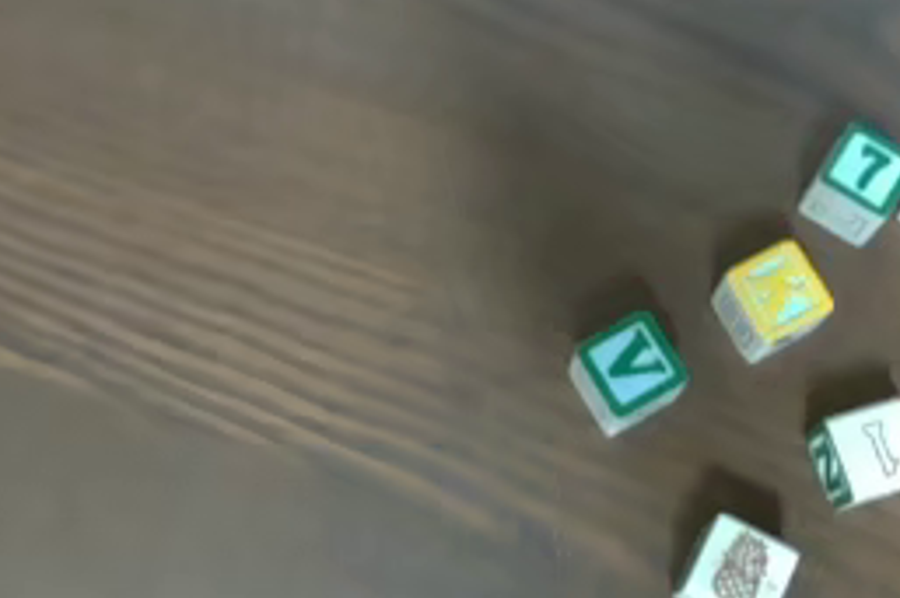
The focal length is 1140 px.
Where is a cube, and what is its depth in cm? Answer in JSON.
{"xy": [744, 564], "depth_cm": 37.7}
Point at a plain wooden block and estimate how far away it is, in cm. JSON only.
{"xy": [775, 302], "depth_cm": 40.7}
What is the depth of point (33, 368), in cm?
41.1
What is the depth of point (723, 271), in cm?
44.2
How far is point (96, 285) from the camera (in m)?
0.423
